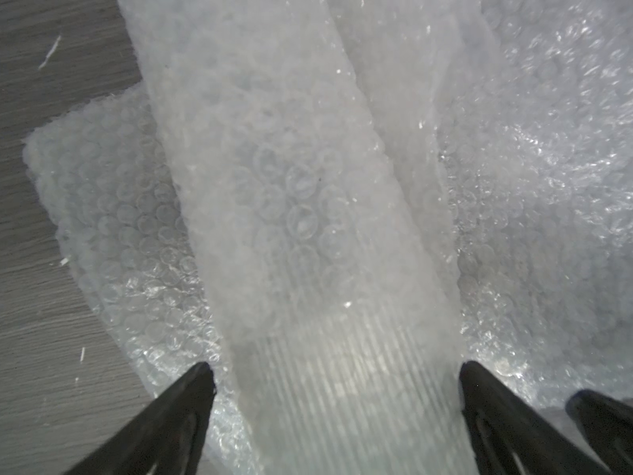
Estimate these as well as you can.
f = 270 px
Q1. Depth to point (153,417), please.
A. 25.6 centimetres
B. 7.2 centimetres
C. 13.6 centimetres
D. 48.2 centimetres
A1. B

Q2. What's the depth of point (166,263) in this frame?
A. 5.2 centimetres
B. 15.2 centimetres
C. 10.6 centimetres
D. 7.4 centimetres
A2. B

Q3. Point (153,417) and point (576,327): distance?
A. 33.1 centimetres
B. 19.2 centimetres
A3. B

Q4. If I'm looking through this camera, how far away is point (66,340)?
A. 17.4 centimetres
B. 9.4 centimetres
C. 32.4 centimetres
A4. A

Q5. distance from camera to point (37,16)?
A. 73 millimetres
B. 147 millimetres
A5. B

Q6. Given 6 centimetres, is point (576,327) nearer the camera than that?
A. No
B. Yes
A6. A

